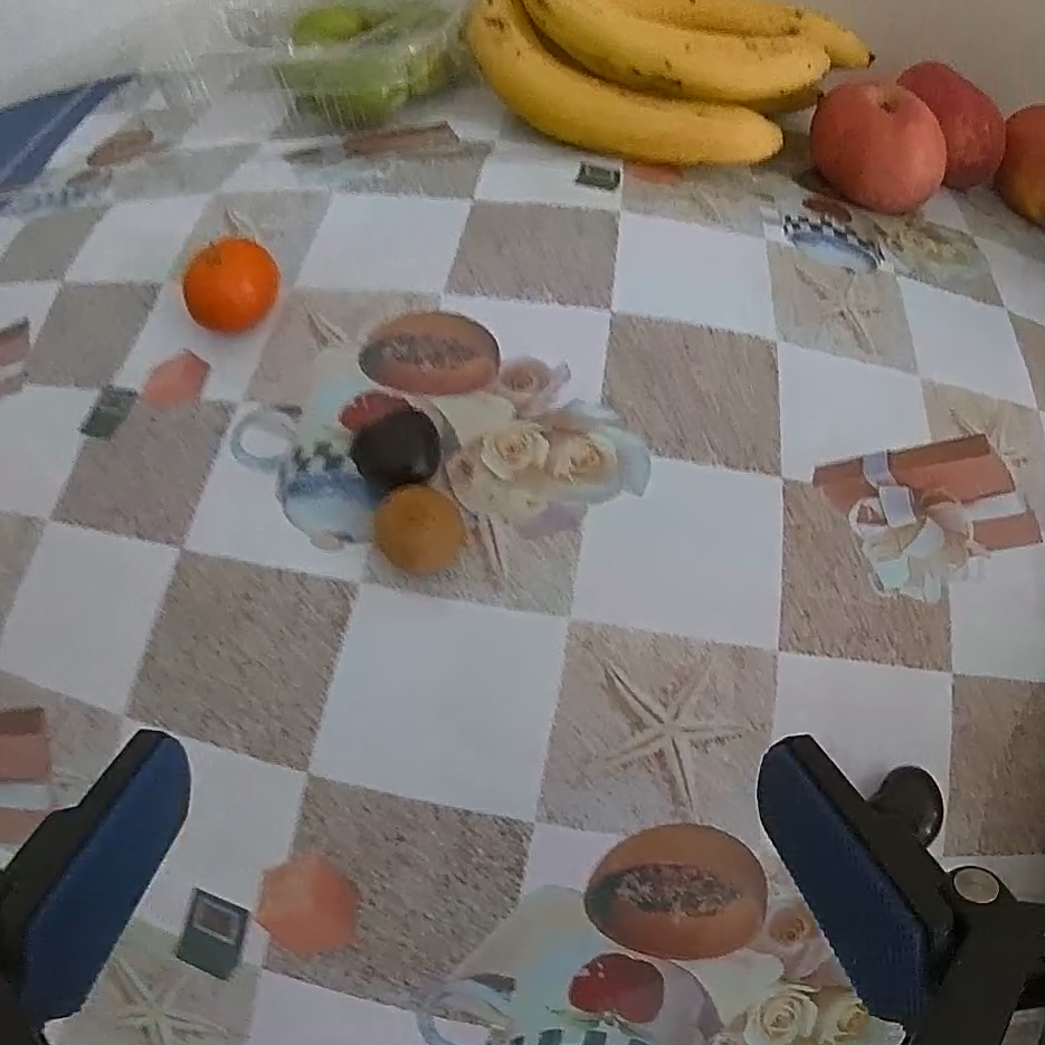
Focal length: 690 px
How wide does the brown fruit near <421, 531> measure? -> about 2.7cm
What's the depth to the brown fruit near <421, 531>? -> about 19.7cm
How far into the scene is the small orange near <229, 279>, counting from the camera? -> about 24.0cm
